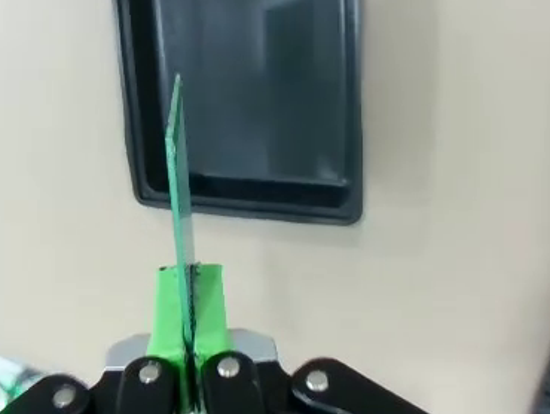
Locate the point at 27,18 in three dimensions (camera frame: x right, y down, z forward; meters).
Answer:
(-0.168, -0.127, 0.324)

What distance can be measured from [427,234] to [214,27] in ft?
0.574

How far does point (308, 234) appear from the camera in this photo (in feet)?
1.106

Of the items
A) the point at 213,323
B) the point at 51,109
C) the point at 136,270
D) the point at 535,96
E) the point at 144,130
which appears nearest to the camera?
the point at 213,323

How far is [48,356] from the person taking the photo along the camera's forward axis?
45.8 centimetres

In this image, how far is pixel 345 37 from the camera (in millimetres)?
276

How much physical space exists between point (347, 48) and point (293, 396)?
0.211 meters

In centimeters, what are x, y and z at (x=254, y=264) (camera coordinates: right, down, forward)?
(-1.3, 3.8, 35.5)

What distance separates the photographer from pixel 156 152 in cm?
32.1

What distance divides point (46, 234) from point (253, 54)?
0.732 feet

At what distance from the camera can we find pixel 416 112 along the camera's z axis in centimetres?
28.9

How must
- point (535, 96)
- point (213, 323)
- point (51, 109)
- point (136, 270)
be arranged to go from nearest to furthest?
1. point (213, 323)
2. point (535, 96)
3. point (51, 109)
4. point (136, 270)

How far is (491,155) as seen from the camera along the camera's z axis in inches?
11.34

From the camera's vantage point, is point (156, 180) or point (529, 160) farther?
point (156, 180)

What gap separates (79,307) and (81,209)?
0.093m

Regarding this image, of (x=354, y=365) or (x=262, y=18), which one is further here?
(x=354, y=365)

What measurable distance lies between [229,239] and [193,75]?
0.110 metres

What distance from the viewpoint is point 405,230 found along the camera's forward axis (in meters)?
0.319

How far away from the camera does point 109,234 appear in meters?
0.378

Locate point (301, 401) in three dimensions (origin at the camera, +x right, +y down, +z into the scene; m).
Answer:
(0.006, 0.038, 0.100)

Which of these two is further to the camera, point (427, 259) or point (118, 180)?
point (118, 180)

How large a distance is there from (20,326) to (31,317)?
0.025 m

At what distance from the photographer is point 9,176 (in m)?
0.384
